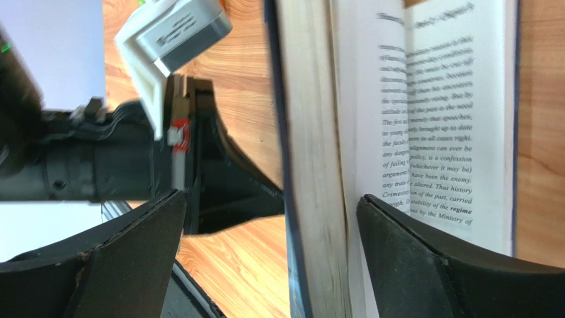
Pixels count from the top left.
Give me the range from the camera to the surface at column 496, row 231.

About 0.157 m.

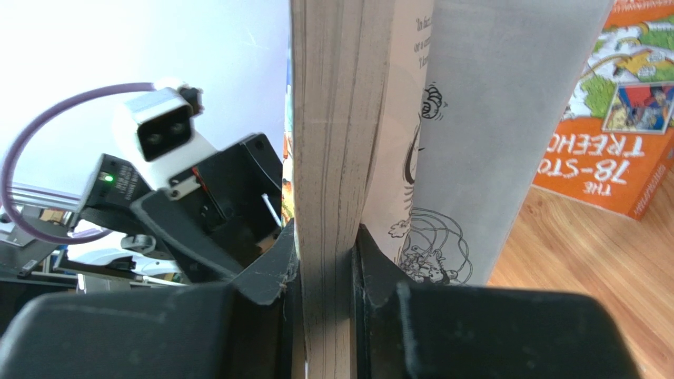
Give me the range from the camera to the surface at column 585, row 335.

About 0.031 m.

